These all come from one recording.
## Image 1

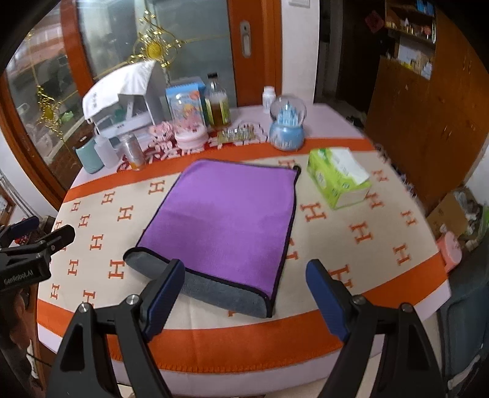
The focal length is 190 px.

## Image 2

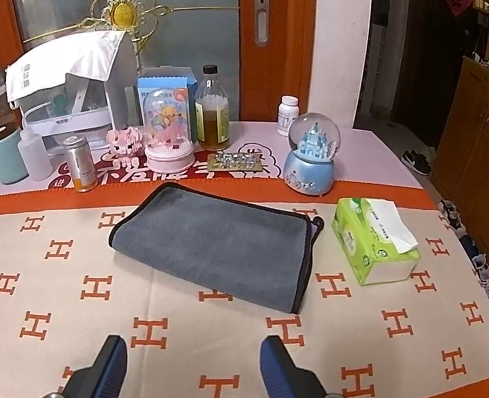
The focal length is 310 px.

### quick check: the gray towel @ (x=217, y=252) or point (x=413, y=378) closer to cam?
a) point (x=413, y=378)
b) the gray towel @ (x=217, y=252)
a

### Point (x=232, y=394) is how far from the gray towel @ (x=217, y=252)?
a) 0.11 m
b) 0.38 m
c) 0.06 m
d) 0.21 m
d

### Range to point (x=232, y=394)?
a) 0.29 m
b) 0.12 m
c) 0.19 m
a

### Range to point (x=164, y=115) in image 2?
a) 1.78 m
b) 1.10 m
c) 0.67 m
c

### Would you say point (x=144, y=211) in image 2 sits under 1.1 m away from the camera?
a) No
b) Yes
b

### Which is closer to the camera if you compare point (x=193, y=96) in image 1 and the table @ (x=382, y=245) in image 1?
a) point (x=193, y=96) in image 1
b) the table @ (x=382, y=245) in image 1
b

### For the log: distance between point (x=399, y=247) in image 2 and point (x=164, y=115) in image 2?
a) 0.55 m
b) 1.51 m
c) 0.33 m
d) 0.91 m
a

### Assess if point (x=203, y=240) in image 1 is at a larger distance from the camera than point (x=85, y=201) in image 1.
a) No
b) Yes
a

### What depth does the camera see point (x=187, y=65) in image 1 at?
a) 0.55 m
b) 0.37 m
a

